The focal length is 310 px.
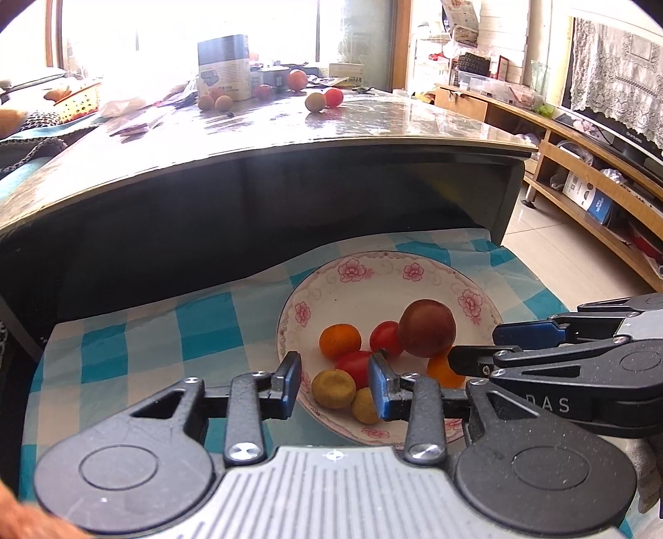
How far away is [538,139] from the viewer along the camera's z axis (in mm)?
1049

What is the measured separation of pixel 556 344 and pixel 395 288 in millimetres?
160

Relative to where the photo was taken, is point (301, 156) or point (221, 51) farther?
point (221, 51)

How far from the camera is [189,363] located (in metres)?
0.234

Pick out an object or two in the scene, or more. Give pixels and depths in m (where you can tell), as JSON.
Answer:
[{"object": "glass-topped table", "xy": [290, 137]}, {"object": "wooden TV shelf", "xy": [580, 174], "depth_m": 0.796}, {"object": "box", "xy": [224, 66], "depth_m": 0.403}, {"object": "dark brown plum", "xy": [427, 328], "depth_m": 0.199}]

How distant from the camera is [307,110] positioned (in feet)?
1.057

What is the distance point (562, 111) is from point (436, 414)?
5.635 feet

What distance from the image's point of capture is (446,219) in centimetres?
34.0

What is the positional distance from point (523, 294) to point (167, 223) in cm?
35.8

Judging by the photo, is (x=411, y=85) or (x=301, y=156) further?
(x=411, y=85)

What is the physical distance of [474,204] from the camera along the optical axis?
1.109 ft

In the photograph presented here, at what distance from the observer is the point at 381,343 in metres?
0.223

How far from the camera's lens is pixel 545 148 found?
905mm

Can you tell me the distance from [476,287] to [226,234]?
0.224 meters

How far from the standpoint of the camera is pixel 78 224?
18.1cm

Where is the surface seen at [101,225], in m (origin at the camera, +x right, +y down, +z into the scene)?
(-0.186, -0.050, 0.192)

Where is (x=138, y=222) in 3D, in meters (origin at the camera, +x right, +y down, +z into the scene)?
(-0.155, -0.051, 0.207)

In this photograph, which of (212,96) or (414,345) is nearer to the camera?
(414,345)
